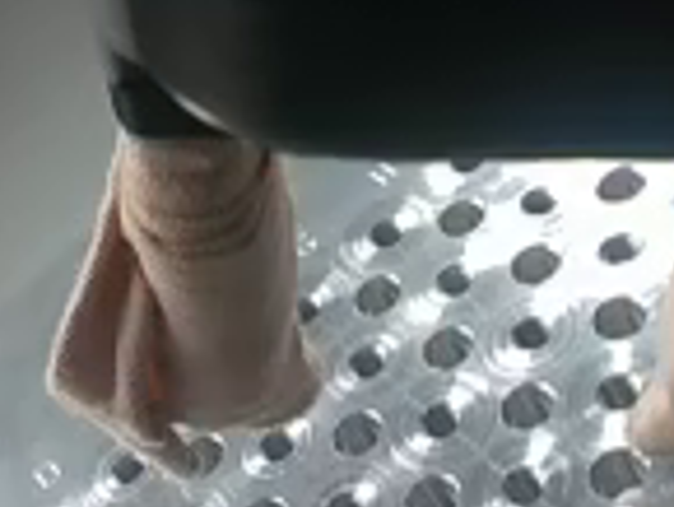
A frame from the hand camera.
1. Determine whether the spot at pixel [244, 453] is positioned at a distance of less than 4.3 in from the camera.
A) No
B) Yes
A
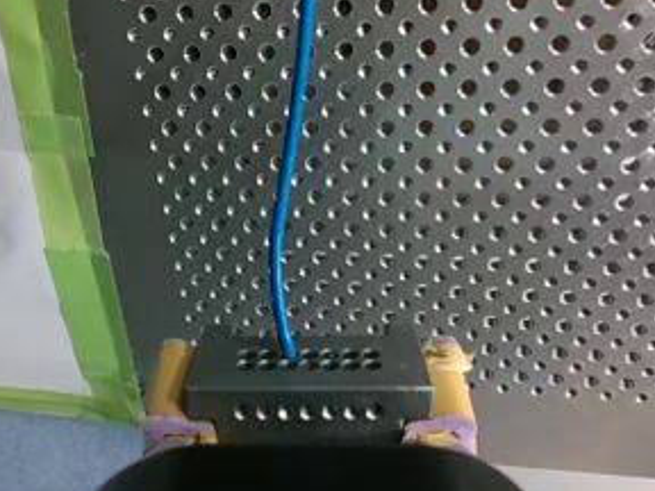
2. Determine whether the spot at pixel [615, 333] is positioned at a distance of less than 20 in from the camera.
A) Yes
B) No
A
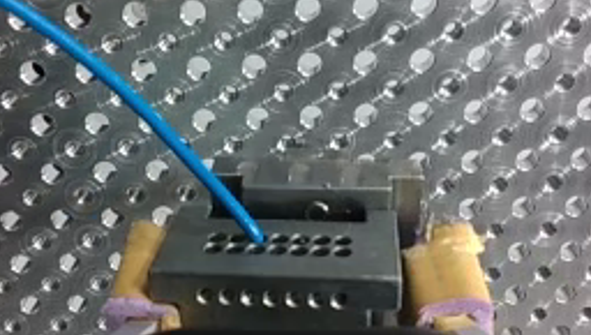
3. Determine whether the spot at pixel [502, 185] is positioned at a distance of less than 20 in from the camera.
A) No
B) Yes
B
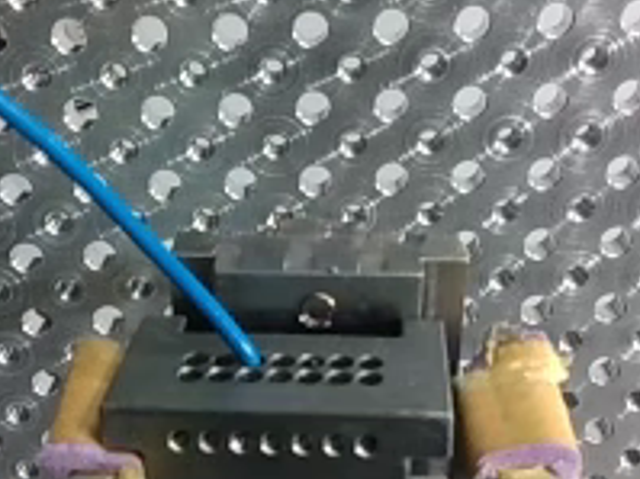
4. Determine whether the spot at pixel [445, 43] is positioned at a distance of less than 20 in from the camera.
A) No
B) Yes
B
